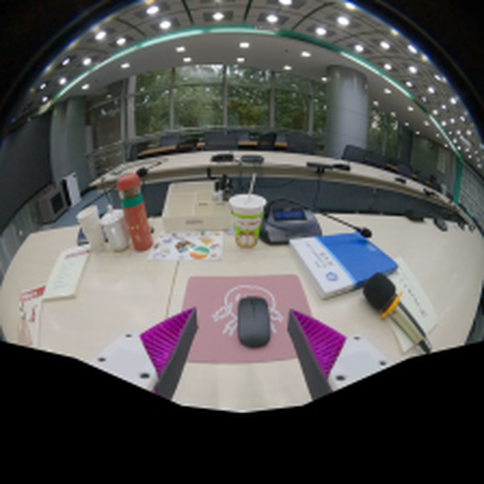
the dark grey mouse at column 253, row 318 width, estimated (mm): 53
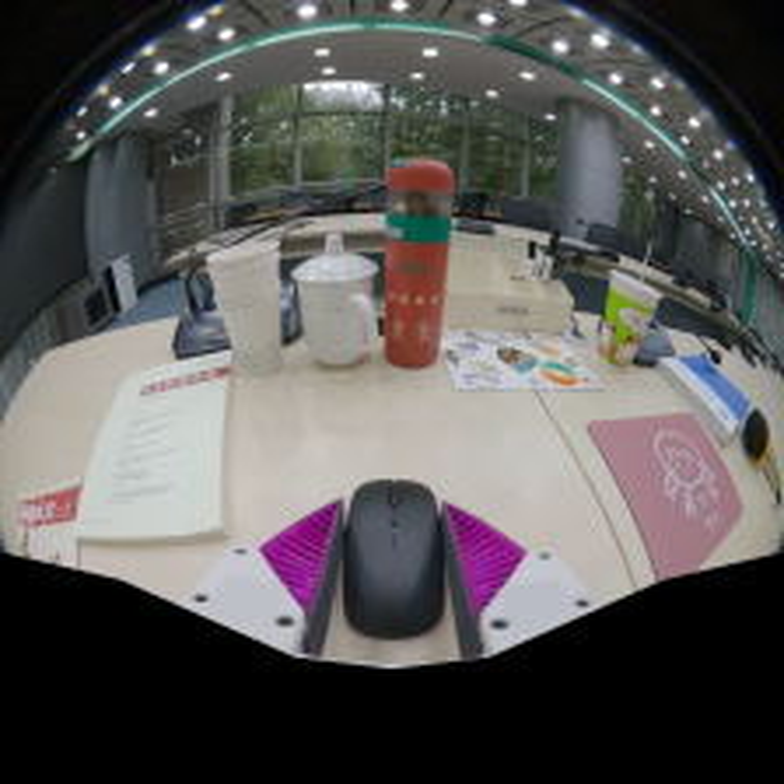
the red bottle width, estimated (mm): 58
